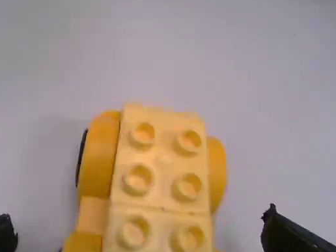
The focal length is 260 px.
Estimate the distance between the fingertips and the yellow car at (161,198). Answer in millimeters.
approx 23 mm
